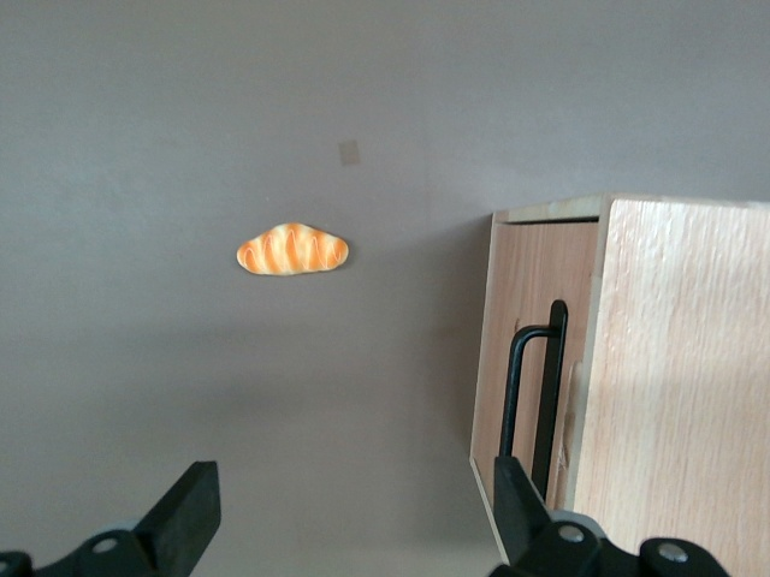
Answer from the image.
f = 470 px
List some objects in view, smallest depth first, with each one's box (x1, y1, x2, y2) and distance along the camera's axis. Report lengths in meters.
wooden cabinet: [470, 195, 770, 576]; 0.287 m
orange bread: [237, 222, 349, 275]; 0.561 m

